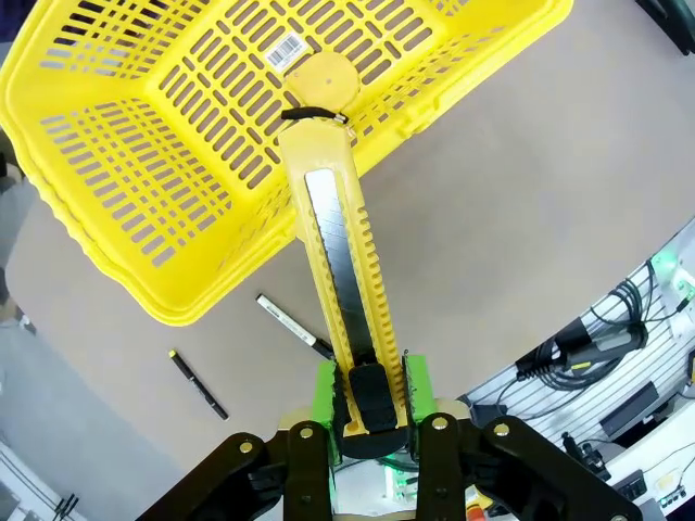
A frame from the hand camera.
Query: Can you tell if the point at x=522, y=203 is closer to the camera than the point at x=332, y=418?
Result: no
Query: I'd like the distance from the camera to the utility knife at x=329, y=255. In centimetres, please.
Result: 12.4 cm, roughly.
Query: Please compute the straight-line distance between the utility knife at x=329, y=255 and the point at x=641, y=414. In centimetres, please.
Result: They're about 93.5 cm apart.
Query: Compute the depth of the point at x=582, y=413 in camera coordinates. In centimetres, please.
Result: The camera is 68.0 cm from the point at x=582, y=413.
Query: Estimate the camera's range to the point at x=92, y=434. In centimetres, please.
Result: Looks like 201.2 cm.
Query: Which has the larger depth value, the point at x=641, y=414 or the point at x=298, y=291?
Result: The point at x=641, y=414 is more distant.
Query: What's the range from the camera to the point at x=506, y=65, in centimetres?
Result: The depth is 33.9 cm.
